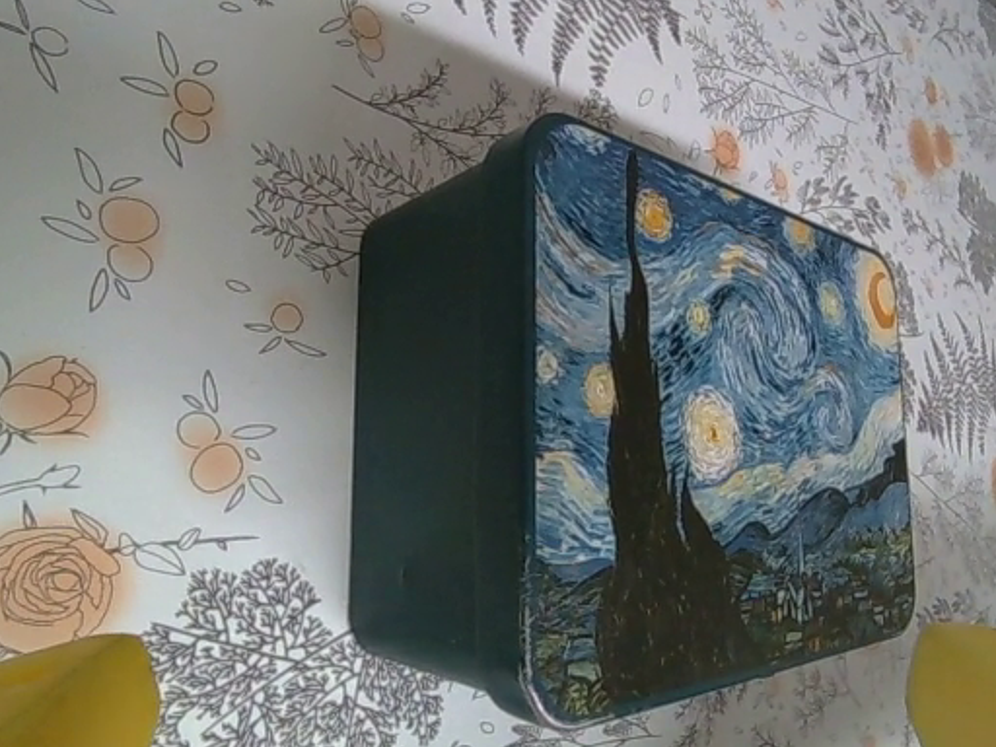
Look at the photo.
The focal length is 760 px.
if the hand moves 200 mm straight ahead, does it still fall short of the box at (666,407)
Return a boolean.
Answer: false
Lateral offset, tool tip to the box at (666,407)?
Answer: 0.033 m right
